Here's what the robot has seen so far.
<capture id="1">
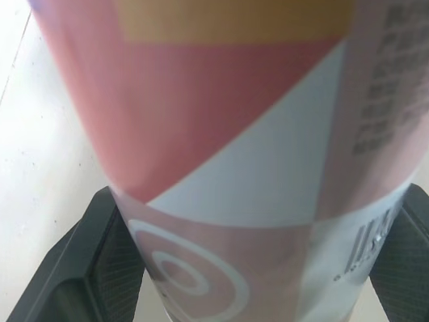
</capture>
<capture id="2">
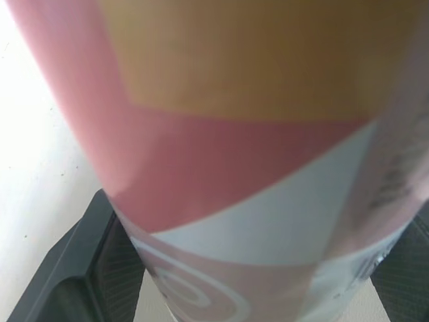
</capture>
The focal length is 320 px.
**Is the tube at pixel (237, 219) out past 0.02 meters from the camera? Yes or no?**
yes

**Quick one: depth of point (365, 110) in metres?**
Close to 0.041 meters.

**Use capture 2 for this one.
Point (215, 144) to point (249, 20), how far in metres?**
I get 0.017 meters.

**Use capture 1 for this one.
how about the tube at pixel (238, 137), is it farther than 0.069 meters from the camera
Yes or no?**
no

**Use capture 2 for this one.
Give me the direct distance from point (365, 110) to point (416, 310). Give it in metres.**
About 0.047 meters, straight-line.

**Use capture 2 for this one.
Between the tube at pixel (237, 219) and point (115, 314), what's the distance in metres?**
Roughly 0.034 meters in a straight line.

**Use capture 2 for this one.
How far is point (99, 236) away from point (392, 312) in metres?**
I'd say 0.065 meters.

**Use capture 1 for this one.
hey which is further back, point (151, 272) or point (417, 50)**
Probably point (151, 272).

